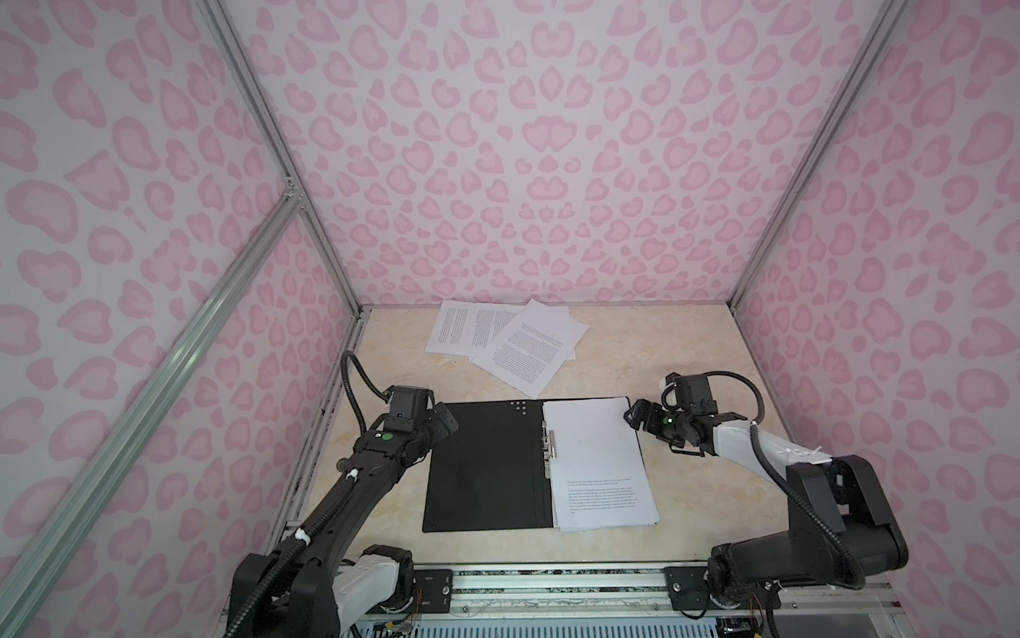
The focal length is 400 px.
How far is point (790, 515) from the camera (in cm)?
47.8
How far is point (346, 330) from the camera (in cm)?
124.2
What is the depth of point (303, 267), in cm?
101.7
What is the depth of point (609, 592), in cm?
75.6
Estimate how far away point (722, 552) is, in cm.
66.5
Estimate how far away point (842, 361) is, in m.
0.86
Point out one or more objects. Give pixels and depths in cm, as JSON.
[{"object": "aluminium base rail", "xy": [618, 590], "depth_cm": 75.7}, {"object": "aluminium frame diagonal bar", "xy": [290, 202], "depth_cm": 90.6}]
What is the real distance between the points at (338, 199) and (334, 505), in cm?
78.8
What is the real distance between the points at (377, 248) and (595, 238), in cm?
60.7
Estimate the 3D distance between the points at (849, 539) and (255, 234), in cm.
108.5
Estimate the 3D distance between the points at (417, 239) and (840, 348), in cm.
105.2
